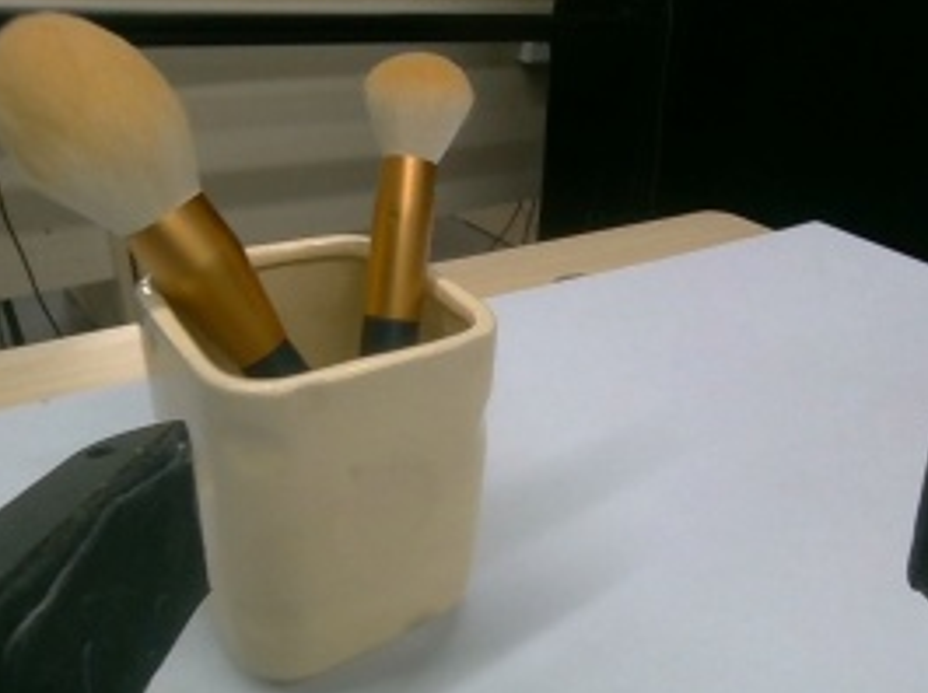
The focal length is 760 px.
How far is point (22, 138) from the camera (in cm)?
17.1
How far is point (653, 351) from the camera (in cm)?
43.1
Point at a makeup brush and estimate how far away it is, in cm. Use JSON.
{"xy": [85, 110], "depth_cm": 17.1}
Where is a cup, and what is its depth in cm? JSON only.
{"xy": [337, 449], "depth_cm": 18.6}
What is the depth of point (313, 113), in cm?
150.9
